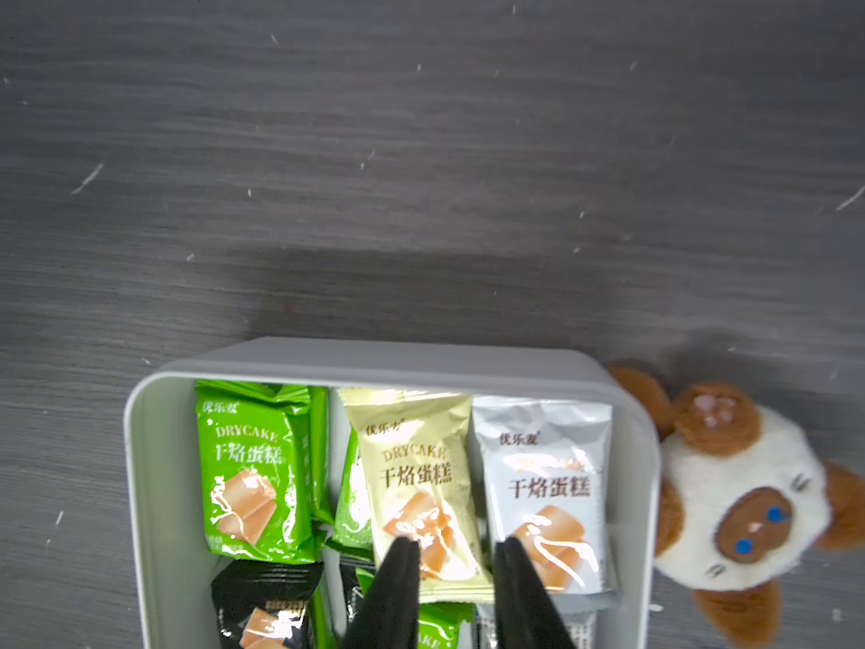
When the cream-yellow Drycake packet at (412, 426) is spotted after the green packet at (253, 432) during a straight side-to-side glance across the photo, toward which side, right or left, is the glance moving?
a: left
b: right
b
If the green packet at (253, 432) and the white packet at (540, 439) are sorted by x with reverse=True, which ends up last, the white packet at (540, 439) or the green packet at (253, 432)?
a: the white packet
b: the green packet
b
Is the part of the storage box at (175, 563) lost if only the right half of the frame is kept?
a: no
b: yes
b
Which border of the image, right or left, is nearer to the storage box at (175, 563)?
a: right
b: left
b
